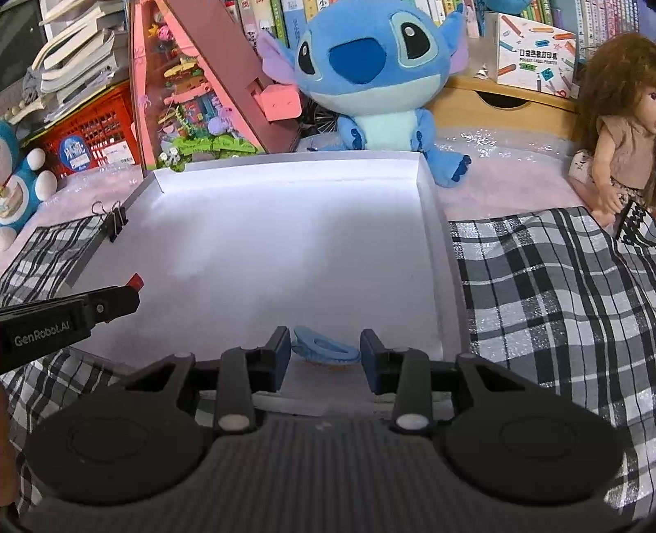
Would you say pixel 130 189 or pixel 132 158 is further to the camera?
pixel 132 158

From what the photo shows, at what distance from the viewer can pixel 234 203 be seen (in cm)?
28.2

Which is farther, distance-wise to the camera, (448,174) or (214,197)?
(214,197)

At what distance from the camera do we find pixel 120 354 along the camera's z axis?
181 mm

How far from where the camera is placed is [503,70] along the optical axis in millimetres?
269

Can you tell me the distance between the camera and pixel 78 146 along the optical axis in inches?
15.20

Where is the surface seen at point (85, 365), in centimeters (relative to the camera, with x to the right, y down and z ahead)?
(-18.7, 8.1, 17.4)

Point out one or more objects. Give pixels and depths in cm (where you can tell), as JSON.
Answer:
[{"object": "white tray", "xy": [434, 229], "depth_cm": 21.0}, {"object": "doll", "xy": [615, 135]}, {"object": "blue ring", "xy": [326, 347]}]

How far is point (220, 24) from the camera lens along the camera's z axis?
231mm

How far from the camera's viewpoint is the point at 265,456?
4.6 cm

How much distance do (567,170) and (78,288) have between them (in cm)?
54.5

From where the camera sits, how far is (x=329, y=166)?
281 millimetres

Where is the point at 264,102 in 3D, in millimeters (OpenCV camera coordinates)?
(-62, -162, 278)

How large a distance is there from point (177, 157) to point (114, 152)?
209 mm

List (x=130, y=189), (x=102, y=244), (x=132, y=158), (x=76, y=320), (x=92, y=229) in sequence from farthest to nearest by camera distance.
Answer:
(x=132, y=158) > (x=130, y=189) > (x=92, y=229) > (x=102, y=244) > (x=76, y=320)

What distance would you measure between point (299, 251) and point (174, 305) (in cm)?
10.4

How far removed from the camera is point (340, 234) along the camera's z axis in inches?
9.43

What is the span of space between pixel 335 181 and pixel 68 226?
0.376m
